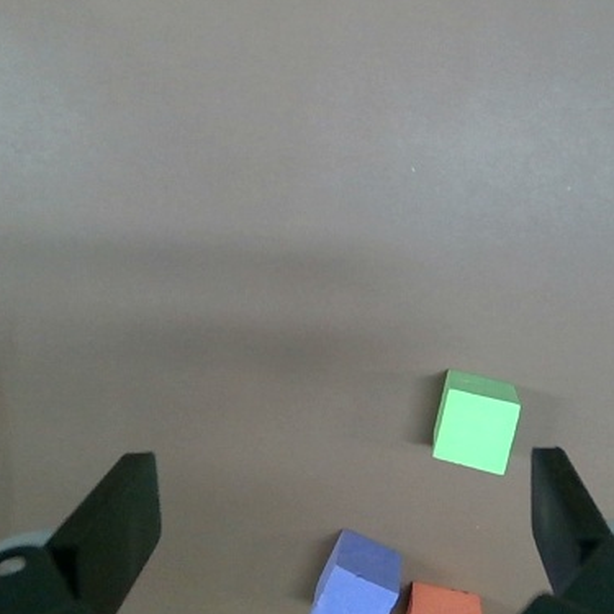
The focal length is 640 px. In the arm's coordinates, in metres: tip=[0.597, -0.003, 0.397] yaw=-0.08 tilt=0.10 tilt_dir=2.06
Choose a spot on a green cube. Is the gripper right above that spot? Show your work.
Green cube: at (477, 416)
Spot straight below the gripper: (396, 277)
Error right in the image: about 0.065 m
Error up in the image: about -0.107 m
Image right, in the arm's axes = (cos(yaw), sin(yaw)) = (cos(-0.08), sin(-0.08)) = (0.997, -0.080)
Image up, in the arm's axes = (-sin(yaw), cos(yaw)) = (0.080, 0.997)
Move = error right * image right + error up * image up = 0.065 * (0.997, -0.080) + (-0.107) * (0.080, 0.997) = (0.056, -0.112) m
Goal = tip + move = (0.597, -0.003) + (0.056, -0.112) = (0.653, -0.115) m
Distance to move = sqrt(0.056^2 + (-0.112)^2) = 0.125 m
Lined up (within 0.02 m)? 0.125 >= 0.02, so no
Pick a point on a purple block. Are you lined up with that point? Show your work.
Purple block: at (357, 585)
Spot straight below the gripper: (396, 277)
Error right in the image: about -0.035 m
Error up in the image: about -0.249 m
Image right, in the arm's axes = (cos(yaw), sin(yaw)) = (cos(-0.08), sin(-0.08)) = (0.997, -0.080)
Image up, in the arm's axes = (-sin(yaw), cos(yaw)) = (0.080, 0.997)
Move = error right * image right + error up * image up = -0.035 * (0.997, -0.080) + (-0.249) * (0.080, 0.997) = (-0.055, -0.245) m
Goal = tip + move = (0.597, -0.003) + (-0.055, -0.245) = (0.542, -0.248) m
Distance to move = sqrt((-0.055)^2 + (-0.245)^2) = 0.251 m
Lined up (within 0.02 m)? 0.251 >= 0.02, so no
